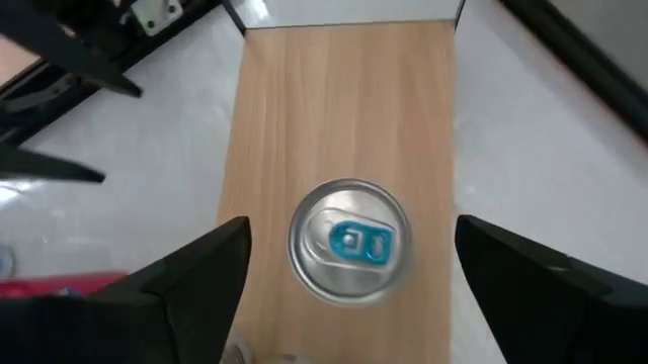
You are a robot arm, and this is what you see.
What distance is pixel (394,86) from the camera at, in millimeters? 281mm
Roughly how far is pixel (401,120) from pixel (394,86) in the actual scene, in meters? 0.032m
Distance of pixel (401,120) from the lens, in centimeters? 27.4cm
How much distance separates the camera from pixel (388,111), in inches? 10.9in
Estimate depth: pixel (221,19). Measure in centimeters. 39.1cm
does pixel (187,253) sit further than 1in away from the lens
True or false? true
